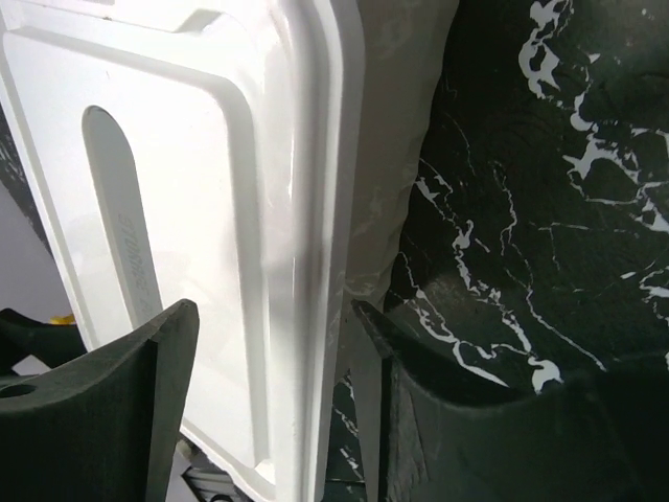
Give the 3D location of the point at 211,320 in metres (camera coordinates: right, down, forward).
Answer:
(-0.056, 0.031, 0.201)

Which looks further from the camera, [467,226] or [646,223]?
[467,226]

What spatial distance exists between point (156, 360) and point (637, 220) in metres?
0.231

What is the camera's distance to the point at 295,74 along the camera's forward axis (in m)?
0.122

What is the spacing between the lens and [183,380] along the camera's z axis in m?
0.127

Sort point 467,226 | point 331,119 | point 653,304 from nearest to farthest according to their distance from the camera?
point 331,119 → point 653,304 → point 467,226

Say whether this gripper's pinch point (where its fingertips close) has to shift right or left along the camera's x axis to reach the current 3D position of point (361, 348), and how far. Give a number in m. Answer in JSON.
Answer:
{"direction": "right", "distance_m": 0.028}

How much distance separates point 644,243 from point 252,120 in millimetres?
203

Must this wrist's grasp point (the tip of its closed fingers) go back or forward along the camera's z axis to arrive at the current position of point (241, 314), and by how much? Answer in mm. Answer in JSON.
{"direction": "forward", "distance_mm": 34}

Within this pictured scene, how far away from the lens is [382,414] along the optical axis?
9.4cm

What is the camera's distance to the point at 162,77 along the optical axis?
14.6 centimetres

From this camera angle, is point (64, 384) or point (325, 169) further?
point (325, 169)

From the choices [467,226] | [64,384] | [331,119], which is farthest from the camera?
[467,226]

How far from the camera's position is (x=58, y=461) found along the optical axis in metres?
0.057

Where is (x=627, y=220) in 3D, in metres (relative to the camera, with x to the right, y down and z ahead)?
(0.142, -0.015, 0.233)

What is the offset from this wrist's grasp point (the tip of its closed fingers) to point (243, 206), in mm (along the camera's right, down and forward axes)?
(-10, -34, 6)

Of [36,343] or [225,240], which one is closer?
[225,240]

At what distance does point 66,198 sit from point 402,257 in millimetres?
218

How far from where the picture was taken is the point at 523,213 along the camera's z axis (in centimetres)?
26.1

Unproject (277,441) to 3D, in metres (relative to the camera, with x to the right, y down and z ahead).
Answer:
(-0.029, 0.095, 0.223)

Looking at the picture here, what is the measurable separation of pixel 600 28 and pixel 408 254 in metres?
0.165

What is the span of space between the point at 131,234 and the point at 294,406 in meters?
0.118

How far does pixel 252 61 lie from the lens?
128 millimetres

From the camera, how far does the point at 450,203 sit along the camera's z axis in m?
0.286

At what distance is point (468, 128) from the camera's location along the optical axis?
258 millimetres

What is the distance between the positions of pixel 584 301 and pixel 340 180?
7.46 inches

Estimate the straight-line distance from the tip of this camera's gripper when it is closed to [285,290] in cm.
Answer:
1.6
